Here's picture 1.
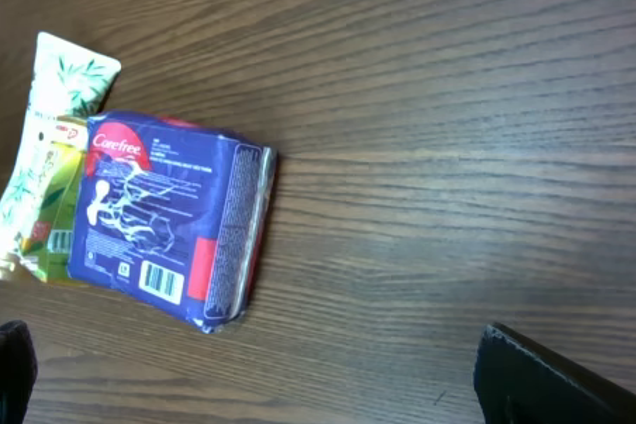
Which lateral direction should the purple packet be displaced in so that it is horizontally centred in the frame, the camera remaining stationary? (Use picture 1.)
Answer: Right.
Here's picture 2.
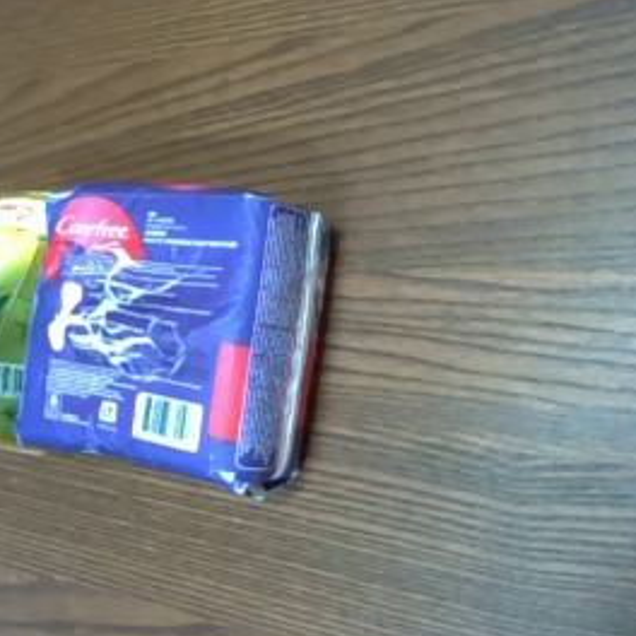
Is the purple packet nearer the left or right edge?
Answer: Left.
